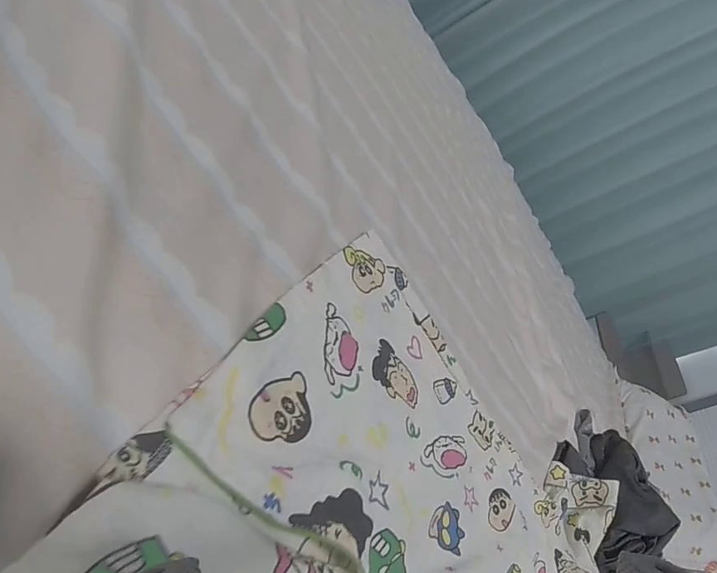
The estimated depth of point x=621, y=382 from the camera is 1338 millimetres.
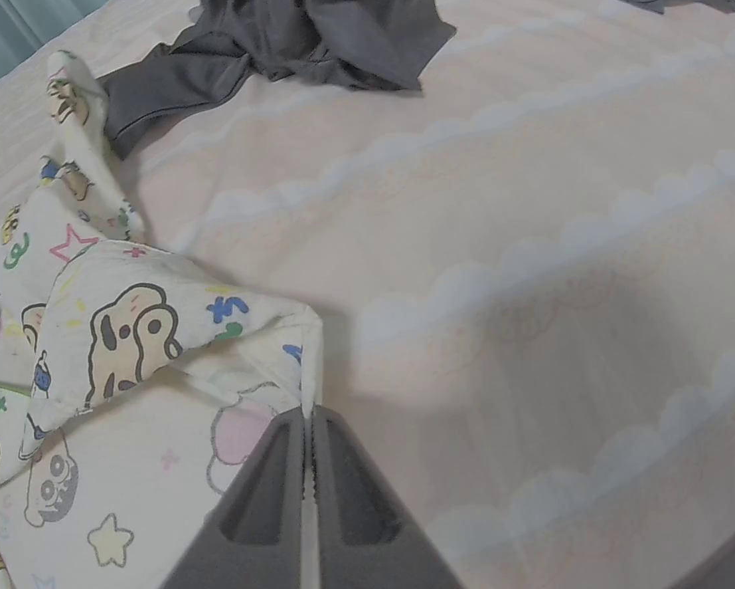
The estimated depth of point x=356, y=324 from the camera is 130 millimetres.
